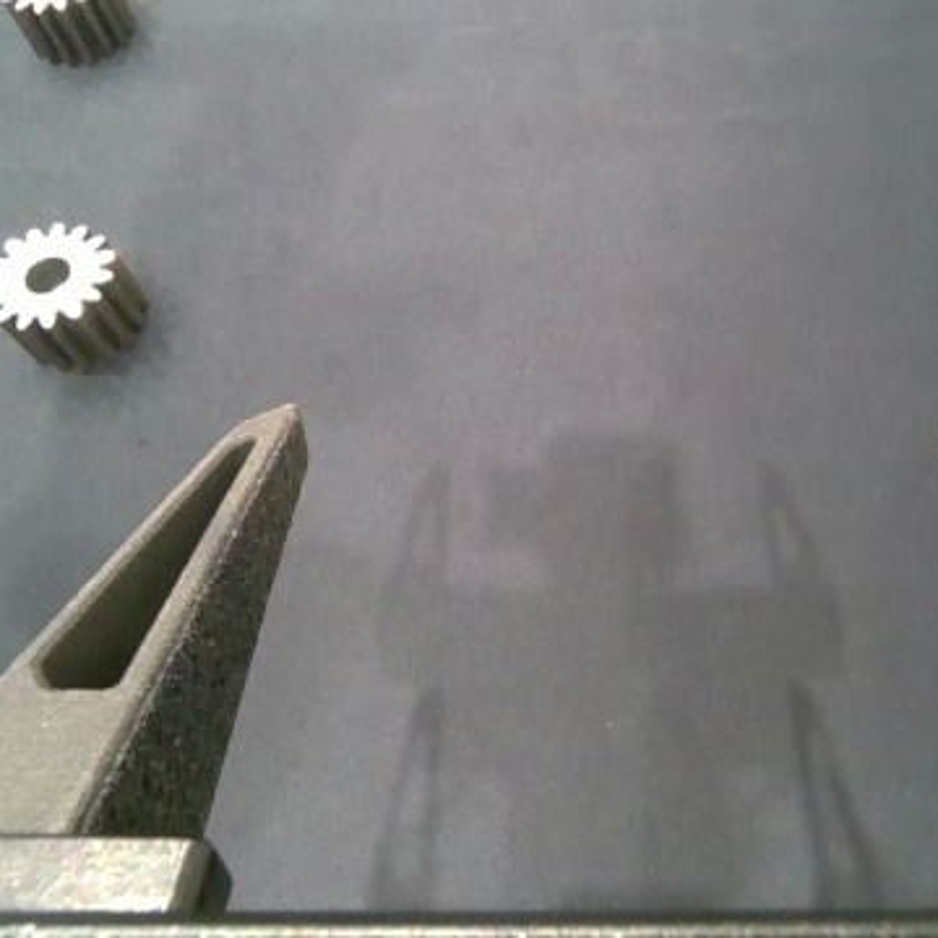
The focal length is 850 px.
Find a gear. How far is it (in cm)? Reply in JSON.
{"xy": [63, 300], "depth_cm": 26.3}
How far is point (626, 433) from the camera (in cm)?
26.5
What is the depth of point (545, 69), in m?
0.337
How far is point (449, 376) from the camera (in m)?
0.275
